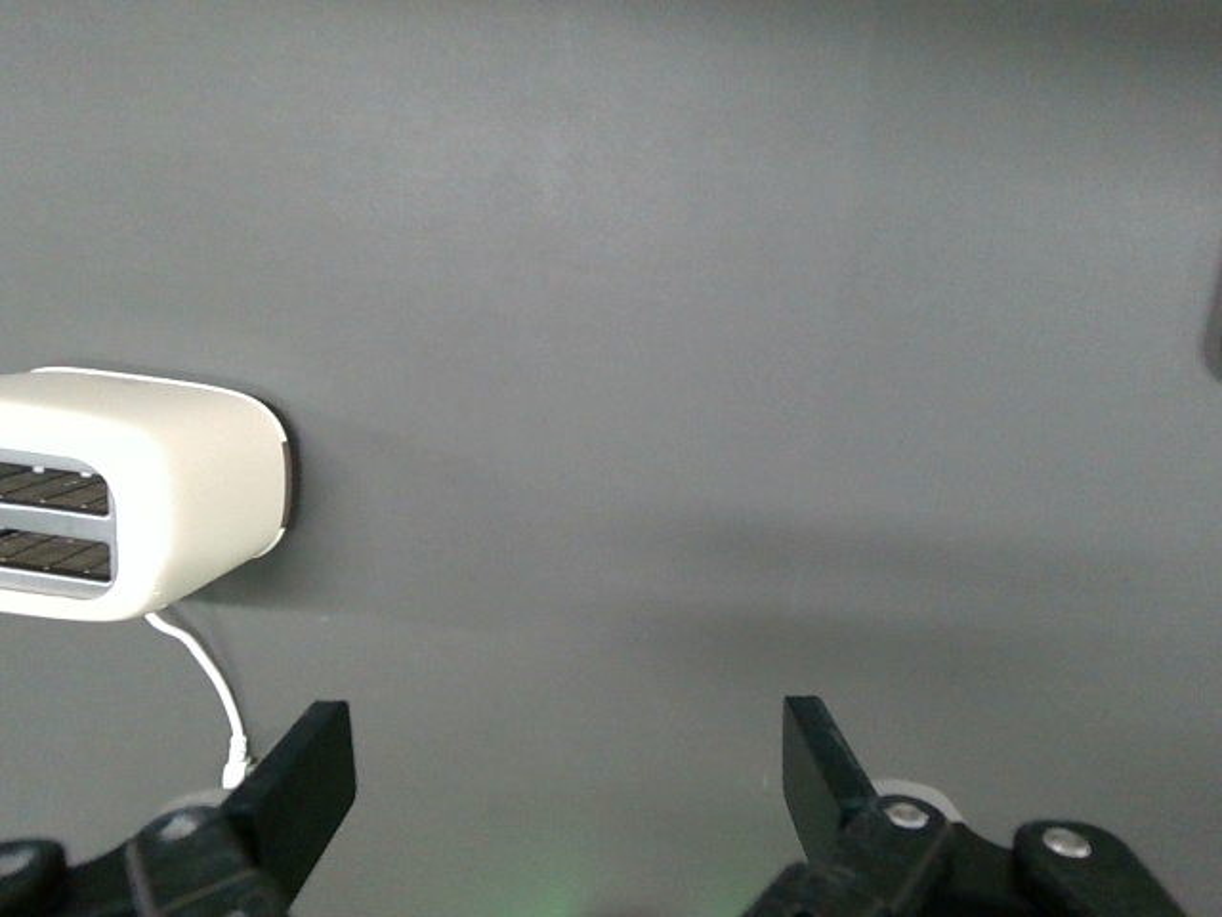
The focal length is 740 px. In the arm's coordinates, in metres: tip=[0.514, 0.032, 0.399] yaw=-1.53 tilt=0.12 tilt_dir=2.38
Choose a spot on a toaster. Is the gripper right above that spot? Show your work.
Toaster: at (134, 486)
Going straight down, the gripper lands at: (650, 456)
Gap right in the image ≈ -0.293 m
Gap up in the image ≈ 0.009 m (measured in the arm's xy plane; from this camera angle, the point appears below the landing spot)
Image right, in the arm's axes = (cos(yaw), sin(yaw)) = (cos(-1.53), sin(-1.53)) = (0.041, -0.999)
Image up, in the arm's axes = (-sin(yaw), cos(yaw)) = (0.999, 0.041)
Move = gap right * image right + gap up * image up = -0.293 * (0.041, -0.999) + 0.009 * (0.999, 0.041) = (-0.003, 0.293) m
Target = tip + move = (0.514, 0.032) + (-0.003, 0.293) = (0.511, 0.325) m
Length of the move = sqrt((-0.003)^2 + 0.293^2) = 0.293 m
Lined up (within 0.02 m)? 0.293 >= 0.02, so no
